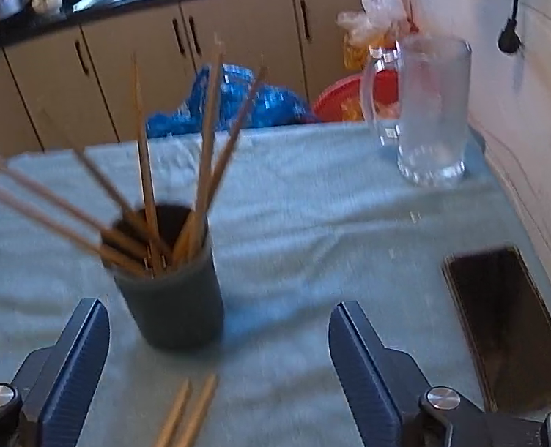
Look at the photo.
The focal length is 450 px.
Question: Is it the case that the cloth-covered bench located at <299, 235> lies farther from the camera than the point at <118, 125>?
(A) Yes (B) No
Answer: B

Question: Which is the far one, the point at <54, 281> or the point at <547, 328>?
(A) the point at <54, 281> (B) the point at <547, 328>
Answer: A

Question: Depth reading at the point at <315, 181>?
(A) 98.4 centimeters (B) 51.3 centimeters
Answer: B

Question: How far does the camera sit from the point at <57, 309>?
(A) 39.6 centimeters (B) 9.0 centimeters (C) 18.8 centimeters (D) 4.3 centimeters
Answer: A

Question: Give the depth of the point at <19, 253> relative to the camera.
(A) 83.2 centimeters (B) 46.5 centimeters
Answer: B

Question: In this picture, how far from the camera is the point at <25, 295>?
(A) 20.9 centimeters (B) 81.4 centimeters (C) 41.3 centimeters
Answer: C

